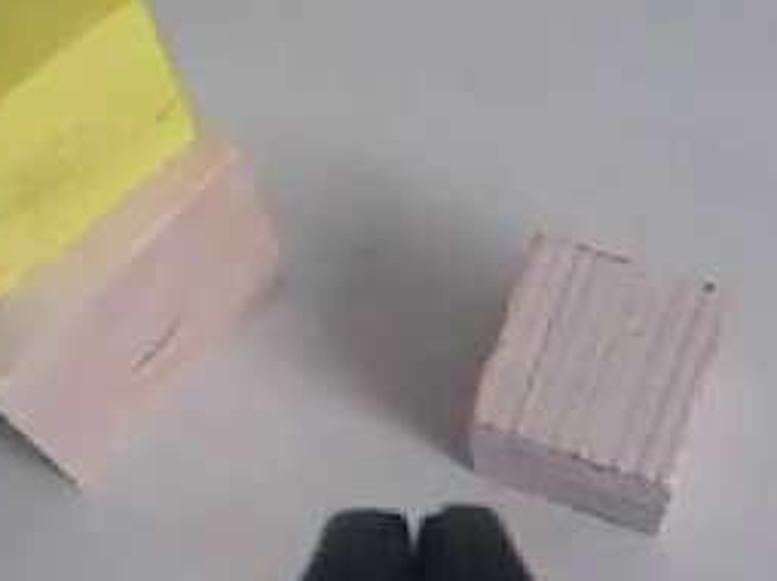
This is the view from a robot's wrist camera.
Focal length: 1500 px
Q1. how wide would u say the smaller wood cube at (601, 380) is
A1. 0.048m

Q2. camera to the smaller wood cube at (601, 380) distance pls
A2. 0.346m

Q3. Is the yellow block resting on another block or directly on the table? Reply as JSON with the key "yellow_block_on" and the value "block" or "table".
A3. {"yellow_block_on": "block"}

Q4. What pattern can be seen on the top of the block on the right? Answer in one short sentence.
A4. It has lengthwise stripes that look like wood grain.

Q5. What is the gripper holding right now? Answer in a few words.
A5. Nothing

